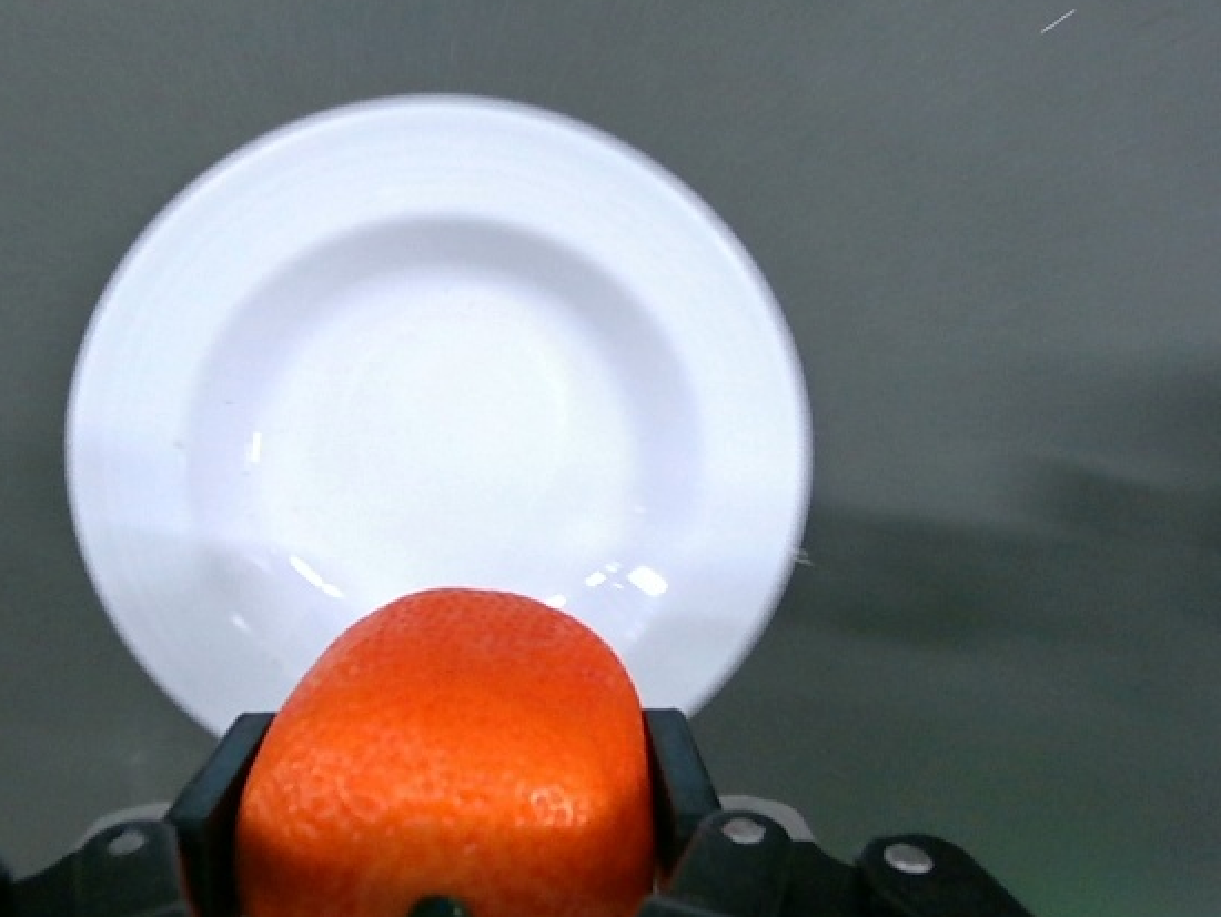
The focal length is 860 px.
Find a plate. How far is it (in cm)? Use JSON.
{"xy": [438, 340], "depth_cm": 28.4}
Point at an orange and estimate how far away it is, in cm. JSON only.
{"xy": [449, 815], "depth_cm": 11.3}
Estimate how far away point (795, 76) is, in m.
0.28
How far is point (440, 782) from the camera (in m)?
0.12
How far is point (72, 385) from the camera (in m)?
0.28
